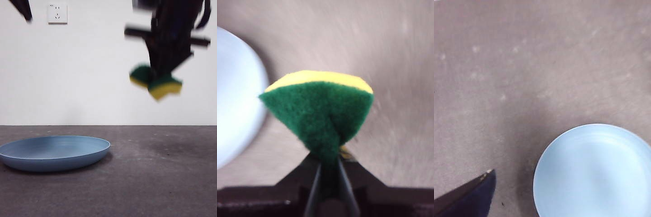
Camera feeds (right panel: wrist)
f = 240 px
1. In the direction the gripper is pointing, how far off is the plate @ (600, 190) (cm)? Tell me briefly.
20.2 cm from the fingertips.
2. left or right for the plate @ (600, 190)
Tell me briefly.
Right, judging by the image.
